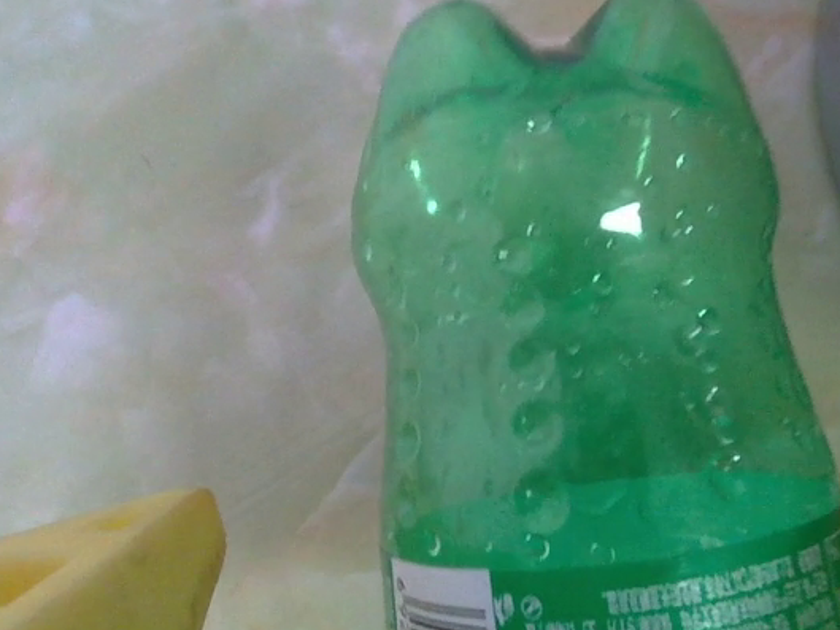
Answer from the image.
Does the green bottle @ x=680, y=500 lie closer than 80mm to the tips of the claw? Yep.
